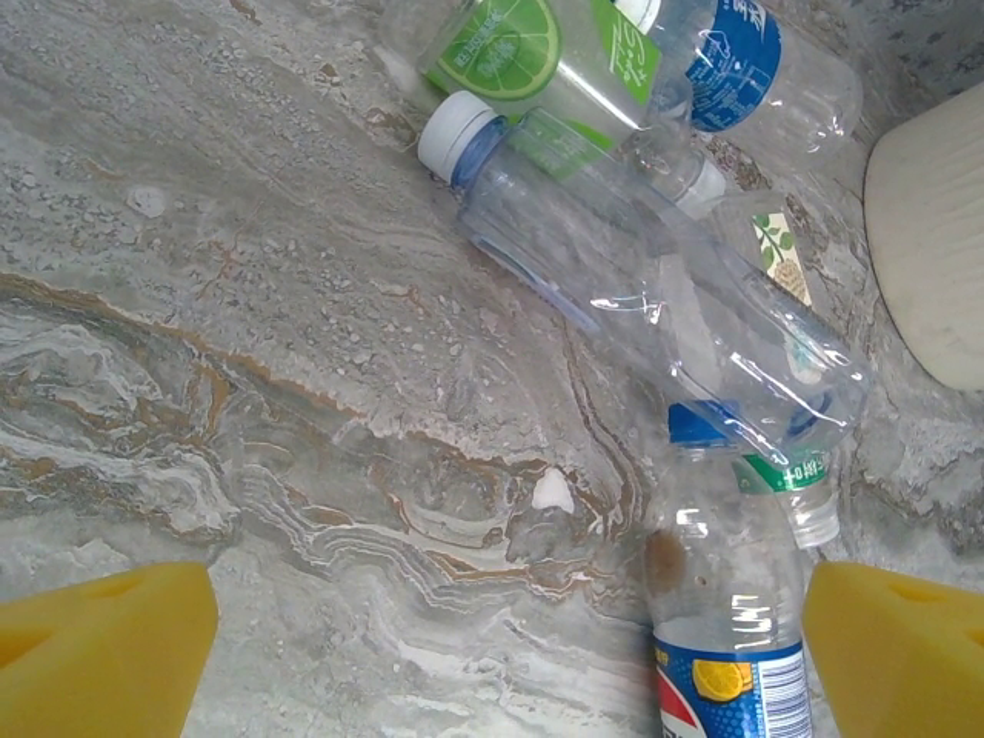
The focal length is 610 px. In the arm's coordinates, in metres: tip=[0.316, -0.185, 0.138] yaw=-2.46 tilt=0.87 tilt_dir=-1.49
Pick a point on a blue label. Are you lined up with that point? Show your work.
Blue label: at (734, 698)
Where the gripper would land if lowered vertically: (297, 554)
Error right in the image ≈ 0.146 m
Error up in the image ≈ -0.053 m
Image right, in the arm's axes = (cos(yaw), sin(yaw)) = (cos(-2.46), sin(-2.46)) = (-0.777, -0.630)
Image up, in the arm's axes = (-sin(yaw), cos(yaw)) = (0.630, -0.777)
Move = error right × image right + error up × image up = 0.146 × (-0.777, -0.630) + (-0.053) × (0.630, -0.777) = (-0.147, -0.051) m
Target = tip + move = (0.316, -0.185) + (-0.147, -0.051) = (0.169, -0.236) m
Length of the move = √((-0.147)² + (-0.051)²) = 0.156 m
Lined up (within 0.02 m)? 0.156 ≥ 0.02, so no
